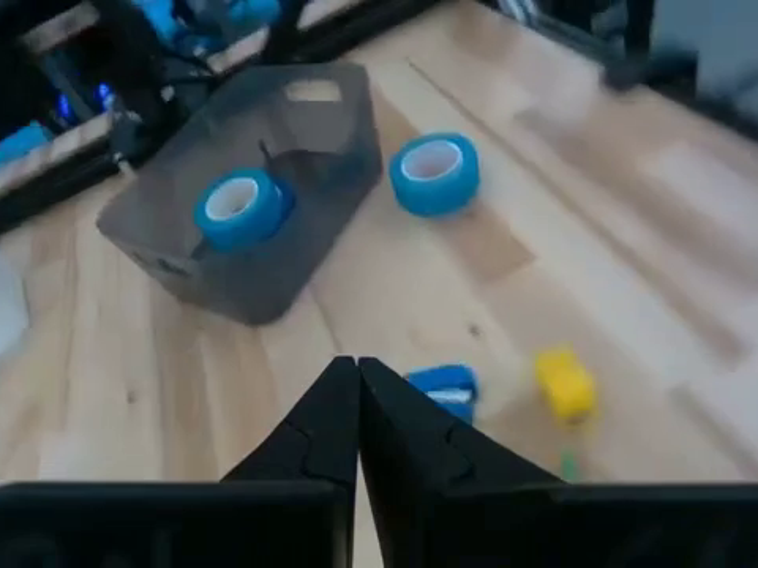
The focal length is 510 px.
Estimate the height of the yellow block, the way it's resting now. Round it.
2 centimeters
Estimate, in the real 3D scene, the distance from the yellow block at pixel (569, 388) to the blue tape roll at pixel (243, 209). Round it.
23 centimeters
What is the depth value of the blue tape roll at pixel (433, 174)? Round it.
36 centimeters
